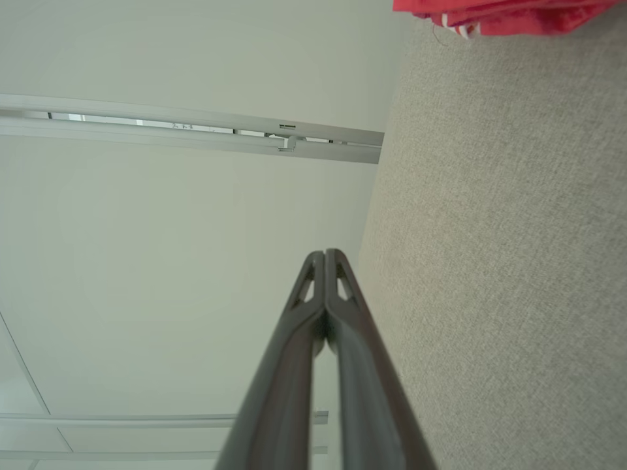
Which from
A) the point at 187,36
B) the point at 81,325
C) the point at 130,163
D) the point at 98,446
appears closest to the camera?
the point at 187,36

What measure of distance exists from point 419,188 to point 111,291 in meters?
0.884

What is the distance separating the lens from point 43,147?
0.685 m

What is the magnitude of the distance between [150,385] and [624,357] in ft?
3.970

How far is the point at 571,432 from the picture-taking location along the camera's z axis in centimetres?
14.5

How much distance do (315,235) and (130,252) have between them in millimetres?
476

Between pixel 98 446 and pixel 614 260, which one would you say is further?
pixel 98 446

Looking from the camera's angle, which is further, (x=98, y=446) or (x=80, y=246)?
(x=98, y=446)

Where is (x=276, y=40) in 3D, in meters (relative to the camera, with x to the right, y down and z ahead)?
(-0.073, -0.391, 0.639)

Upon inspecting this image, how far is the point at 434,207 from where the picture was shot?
265mm

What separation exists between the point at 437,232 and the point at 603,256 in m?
0.125

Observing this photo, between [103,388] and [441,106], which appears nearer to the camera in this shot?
[441,106]

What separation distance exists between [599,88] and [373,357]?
161 mm

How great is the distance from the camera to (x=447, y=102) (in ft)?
0.844

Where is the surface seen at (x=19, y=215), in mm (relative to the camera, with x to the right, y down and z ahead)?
(-698, -47, 746)

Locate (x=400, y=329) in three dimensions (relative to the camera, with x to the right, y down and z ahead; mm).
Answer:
(84, 91, 311)

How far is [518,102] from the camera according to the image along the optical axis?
0.595 feet

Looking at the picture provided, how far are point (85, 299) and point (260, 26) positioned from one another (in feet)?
2.688

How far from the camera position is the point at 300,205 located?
2.639 ft

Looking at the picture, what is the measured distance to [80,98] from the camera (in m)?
0.660

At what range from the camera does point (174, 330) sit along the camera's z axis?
0.951 metres

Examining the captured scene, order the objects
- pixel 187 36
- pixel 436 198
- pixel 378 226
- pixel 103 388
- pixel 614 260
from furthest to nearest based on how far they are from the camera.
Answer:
pixel 103 388, pixel 187 36, pixel 378 226, pixel 436 198, pixel 614 260

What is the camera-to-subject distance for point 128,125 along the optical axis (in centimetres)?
67.9
